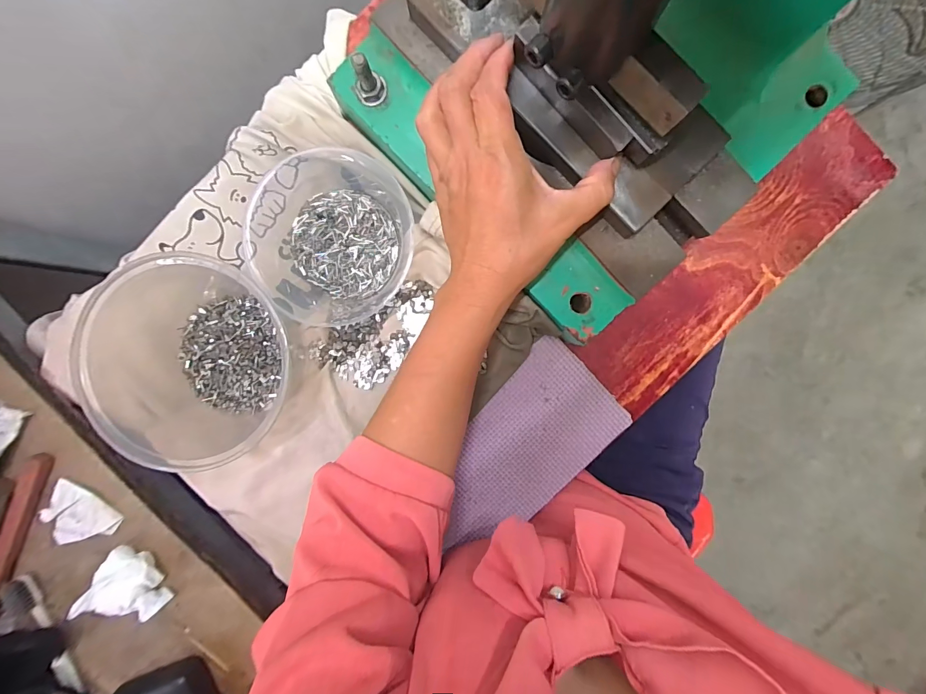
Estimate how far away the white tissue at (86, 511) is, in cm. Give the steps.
Endpoints: (51, 492), (117, 530)
Physical span ≈ 5.7 cm
Apparent span = √((117 − 51)² + (530 − 492)²) = 76 px
Focal length ≈ 400 px
Depth = focal length × physical span / apparent span = 400 × 5.7 / 76 = 30.0 cm
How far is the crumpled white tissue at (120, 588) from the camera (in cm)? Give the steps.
Endpoints: (78, 598), (173, 598)
Physical span ≈ 6.9 cm
Apparent span = 173 − 78 = 95 px
Depth = focal length × physical span / apparent span = 400 × 6.9 / 95 = 29.1 cm
